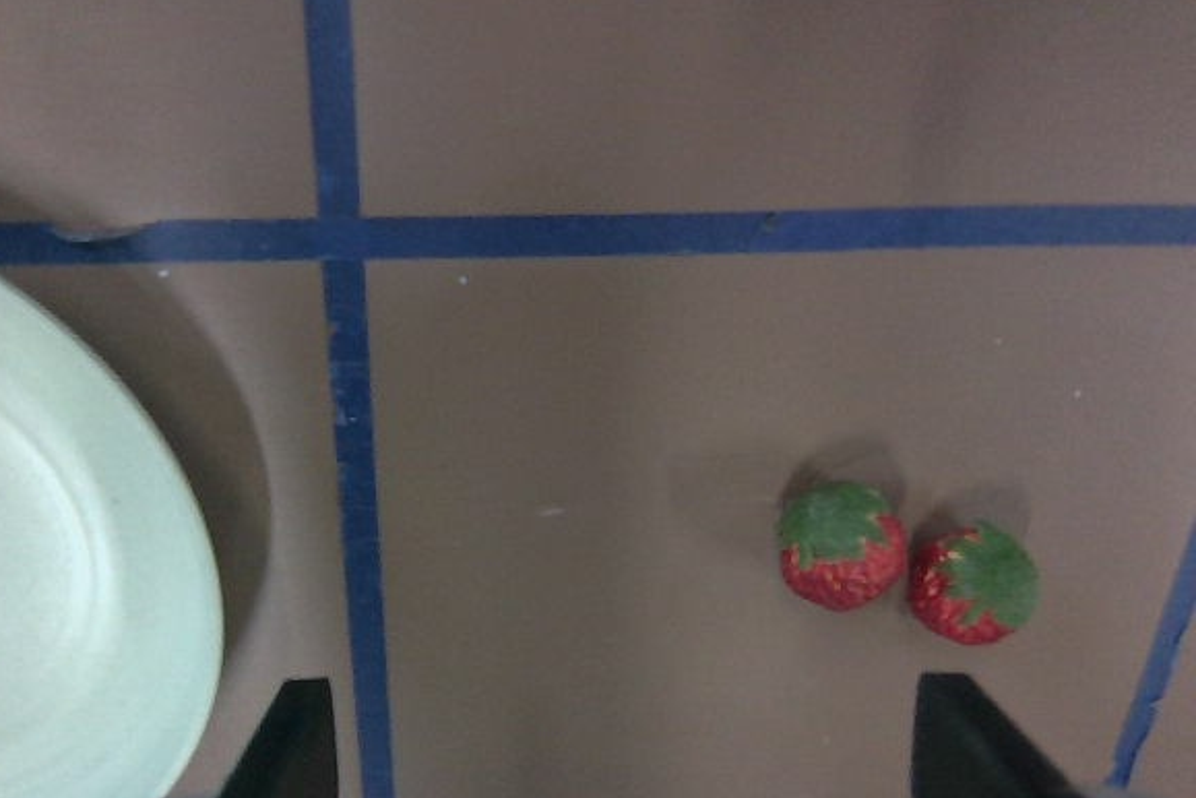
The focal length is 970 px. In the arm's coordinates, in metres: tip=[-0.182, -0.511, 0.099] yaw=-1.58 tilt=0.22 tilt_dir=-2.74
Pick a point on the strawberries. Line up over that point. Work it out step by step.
Strawberries: pixel (841, 544)
Where the gripper would land: (568, 462)
Offset right in the picture ≈ 0.064 m
Offset up in the picture ≈ -0.015 m
Picture right, in the arm's axes = (cos(yaw), sin(yaw)) = (cos(-1.58), sin(-1.58)) = (-0.009, -1.000)
Picture up, in the arm's axes = (-sin(yaw), cos(yaw)) = (1.000, -0.009)
Move = offset right * picture right + offset up * picture up = 0.064 * (-0.009, -1.000) + (-0.015) * (1.000, -0.009) = (-0.016, -0.064) m
Target = tip + move = (-0.182, -0.511) + (-0.016, -0.064) = (-0.198, -0.575) m
Distance to move = sqrt((-0.016)^2 + (-0.064)^2) = 0.066 m
Already lined up (within 0.02 m)? 0.066 >= 0.02, so no
